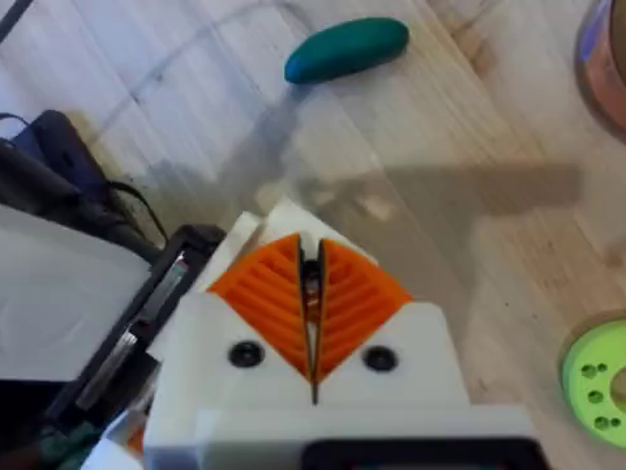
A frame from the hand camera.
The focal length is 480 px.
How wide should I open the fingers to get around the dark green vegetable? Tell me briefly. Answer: The estimated width of the dark green vegetable is 3.5cm.
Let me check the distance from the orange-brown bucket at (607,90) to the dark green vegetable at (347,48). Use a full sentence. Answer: Measured point to point, the orange-brown bucket and the dark green vegetable are 16.4cm apart.
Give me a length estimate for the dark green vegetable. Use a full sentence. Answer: The longest visible dimension of the dark green vegetable is 9.1cm.
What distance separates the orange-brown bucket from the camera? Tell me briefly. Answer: The depth at the orange-brown bucket is 28.8cm.
